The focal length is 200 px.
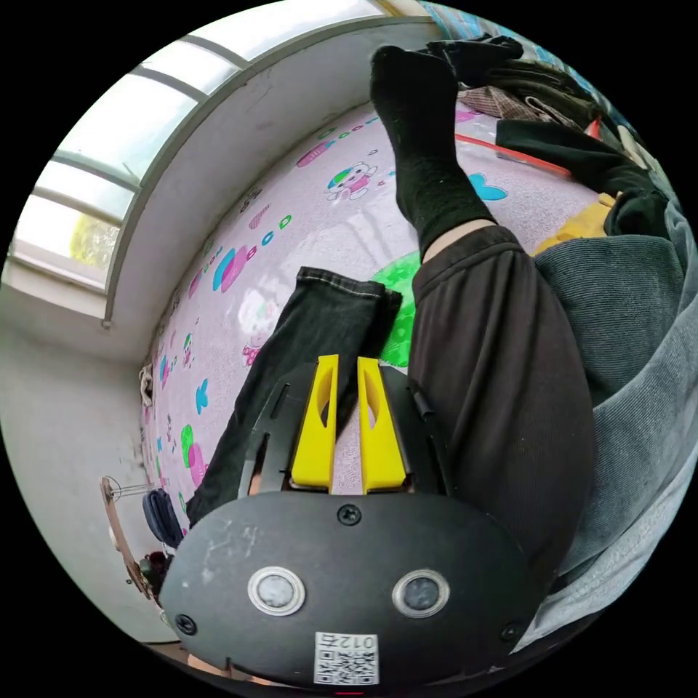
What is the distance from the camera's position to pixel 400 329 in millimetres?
217

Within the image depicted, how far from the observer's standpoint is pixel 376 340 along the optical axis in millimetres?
219

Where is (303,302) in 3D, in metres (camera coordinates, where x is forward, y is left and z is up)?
(0.277, 0.065, 0.076)

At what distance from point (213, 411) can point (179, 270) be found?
97.8cm

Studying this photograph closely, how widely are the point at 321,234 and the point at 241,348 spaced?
27.7cm

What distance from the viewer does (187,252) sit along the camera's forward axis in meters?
0.800

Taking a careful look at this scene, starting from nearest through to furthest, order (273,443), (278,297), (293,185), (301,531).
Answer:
(301,531), (273,443), (278,297), (293,185)

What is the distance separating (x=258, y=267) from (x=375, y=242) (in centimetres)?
29.8

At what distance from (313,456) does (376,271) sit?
0.239 m

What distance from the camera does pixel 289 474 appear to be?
0.060 m

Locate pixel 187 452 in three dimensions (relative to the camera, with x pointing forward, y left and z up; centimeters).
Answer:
(47.1, 50.0, -29.4)

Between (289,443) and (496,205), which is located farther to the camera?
(496,205)

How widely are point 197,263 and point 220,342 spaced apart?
26.71 inches

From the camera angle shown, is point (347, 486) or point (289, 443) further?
point (347, 486)

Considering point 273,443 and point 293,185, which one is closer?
point 273,443

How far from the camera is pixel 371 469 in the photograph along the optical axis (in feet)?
0.202

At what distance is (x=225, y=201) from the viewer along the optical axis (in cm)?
69.3

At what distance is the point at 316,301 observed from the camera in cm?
26.6

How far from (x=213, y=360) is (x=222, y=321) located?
10.4 cm

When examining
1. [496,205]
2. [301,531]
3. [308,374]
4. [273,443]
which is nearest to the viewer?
[301,531]

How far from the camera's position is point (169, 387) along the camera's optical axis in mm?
653

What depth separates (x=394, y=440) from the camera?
0.234ft

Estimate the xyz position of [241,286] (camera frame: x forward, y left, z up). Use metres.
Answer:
(0.447, 0.269, 0.173)
